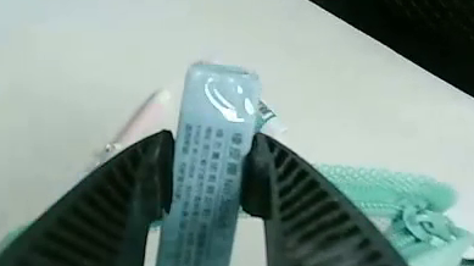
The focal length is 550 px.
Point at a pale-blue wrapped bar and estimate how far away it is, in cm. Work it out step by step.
Location: (217, 97)
Endpoints: (172, 201), (238, 212)
Size in pixels = √((238 - 172)² + (212 - 201)²) = 67 px
Real size ≈ 1.6 cm
Depth = focal length · real size / size in pixels = 550 · 1.6 / 67 = 13.1 cm
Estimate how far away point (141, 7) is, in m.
0.42
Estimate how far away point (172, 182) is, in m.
0.13
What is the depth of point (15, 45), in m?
0.39
